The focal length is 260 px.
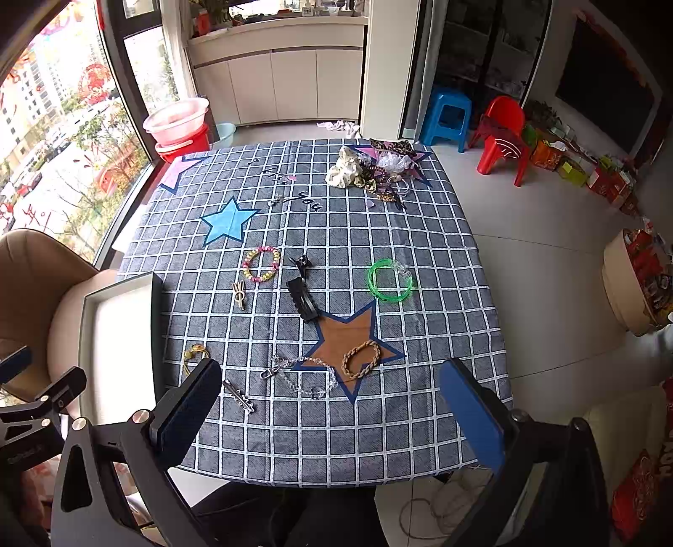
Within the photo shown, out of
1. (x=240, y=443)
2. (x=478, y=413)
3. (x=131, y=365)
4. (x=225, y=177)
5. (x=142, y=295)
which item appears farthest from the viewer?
(x=225, y=177)

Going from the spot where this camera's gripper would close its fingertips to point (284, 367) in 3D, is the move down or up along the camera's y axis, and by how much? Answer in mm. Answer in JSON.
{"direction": "down", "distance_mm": 80}

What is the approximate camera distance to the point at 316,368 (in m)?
0.363

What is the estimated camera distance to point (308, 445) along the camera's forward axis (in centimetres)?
31.1

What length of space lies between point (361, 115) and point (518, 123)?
3.842 ft

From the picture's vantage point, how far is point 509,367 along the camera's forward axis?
34.52 inches

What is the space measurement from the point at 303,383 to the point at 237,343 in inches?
4.62

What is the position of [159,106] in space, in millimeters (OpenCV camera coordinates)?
(-1132, -1208, 1119)

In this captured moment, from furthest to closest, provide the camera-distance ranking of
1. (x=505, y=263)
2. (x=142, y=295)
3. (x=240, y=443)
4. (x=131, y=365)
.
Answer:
(x=505, y=263) → (x=142, y=295) → (x=131, y=365) → (x=240, y=443)

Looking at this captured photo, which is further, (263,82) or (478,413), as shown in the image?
(263,82)

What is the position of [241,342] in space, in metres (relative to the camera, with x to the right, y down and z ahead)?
(-0.136, 0.084, 0.378)

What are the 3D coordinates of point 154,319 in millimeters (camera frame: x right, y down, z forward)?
(-297, 53, 365)

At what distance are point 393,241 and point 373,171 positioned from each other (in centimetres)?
19.2

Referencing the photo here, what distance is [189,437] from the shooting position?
0.242ft

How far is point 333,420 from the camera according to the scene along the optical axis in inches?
12.87

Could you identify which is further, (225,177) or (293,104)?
(293,104)

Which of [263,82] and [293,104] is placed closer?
[263,82]

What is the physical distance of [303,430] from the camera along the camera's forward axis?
32.0 cm

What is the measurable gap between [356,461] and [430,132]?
1862 mm

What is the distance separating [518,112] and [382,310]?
190.4 cm

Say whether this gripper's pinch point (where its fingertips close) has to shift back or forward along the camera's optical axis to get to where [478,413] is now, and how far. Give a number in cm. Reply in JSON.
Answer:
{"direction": "back", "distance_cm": 5.7}

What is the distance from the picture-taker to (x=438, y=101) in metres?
1.249

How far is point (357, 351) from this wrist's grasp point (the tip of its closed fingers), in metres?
0.255

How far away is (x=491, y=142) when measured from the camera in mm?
1243

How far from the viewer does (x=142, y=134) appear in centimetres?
105.5

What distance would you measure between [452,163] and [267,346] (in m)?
1.708

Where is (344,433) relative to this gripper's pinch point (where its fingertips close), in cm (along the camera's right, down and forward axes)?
(2.0, 16.6, 19.0)
